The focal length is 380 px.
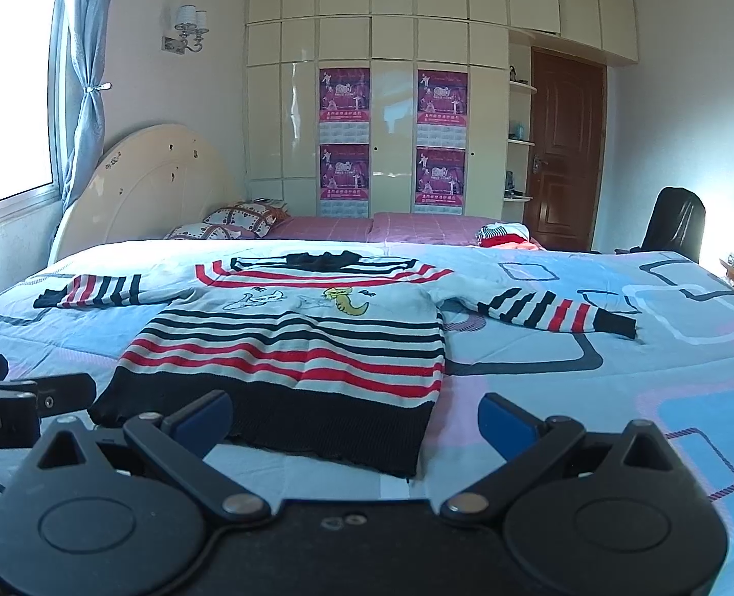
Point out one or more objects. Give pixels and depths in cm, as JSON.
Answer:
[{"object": "curved headboard", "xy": [152, 188], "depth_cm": 154.0}, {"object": "black chair", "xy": [674, 224], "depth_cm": 203.1}, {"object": "brown door", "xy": [566, 153], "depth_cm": 309.7}]

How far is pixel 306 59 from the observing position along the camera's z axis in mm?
2471

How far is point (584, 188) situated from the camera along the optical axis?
10.590 ft

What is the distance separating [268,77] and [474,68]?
61.97 inches

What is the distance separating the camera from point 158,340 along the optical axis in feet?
1.49

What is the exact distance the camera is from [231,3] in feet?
6.74

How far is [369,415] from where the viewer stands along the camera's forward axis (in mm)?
344

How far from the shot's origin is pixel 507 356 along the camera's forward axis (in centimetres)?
45.4

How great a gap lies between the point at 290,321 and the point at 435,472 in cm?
29.1

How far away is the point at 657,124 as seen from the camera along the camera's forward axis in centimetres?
220.1

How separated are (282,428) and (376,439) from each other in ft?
0.28

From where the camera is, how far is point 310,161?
281.4 cm

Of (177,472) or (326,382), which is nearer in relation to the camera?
(177,472)

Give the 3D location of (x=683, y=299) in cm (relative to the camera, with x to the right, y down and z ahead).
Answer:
(67.2, -0.3, 60.5)

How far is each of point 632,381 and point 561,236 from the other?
3514mm

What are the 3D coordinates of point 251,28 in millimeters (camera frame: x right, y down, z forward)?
(-888, -2124, 2349)

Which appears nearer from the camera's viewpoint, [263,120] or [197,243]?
[197,243]

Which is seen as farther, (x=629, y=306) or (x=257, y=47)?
(x=257, y=47)
